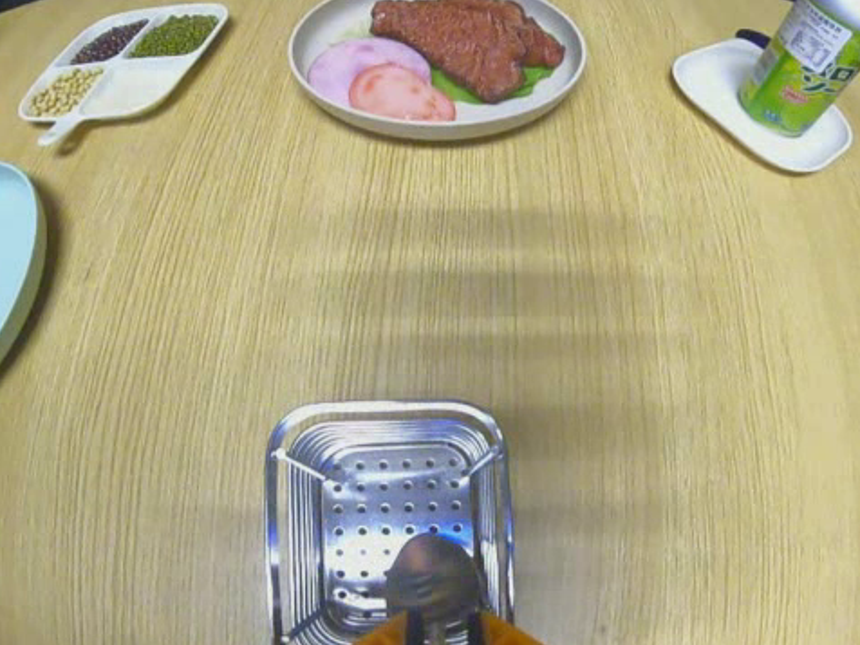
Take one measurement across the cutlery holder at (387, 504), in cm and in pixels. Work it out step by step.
Real size ≈ 11.2 cm
Edges: (267, 542), (512, 531)
Size in the image = √((512 − 267)² + (542 − 531)²) = 245 px
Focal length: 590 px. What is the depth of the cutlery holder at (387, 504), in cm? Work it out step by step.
Distance from the camera = focal length × real size / size in the image = 590 × 11.2 / 245 = 27.0 cm
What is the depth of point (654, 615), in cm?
25.6
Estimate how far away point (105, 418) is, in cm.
28.1
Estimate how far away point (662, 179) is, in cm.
33.5
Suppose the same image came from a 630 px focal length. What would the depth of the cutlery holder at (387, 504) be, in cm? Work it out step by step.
Distance from the camera = focal length × real size / size in the image = 630 × 11.2 / 245 = 28.8 cm
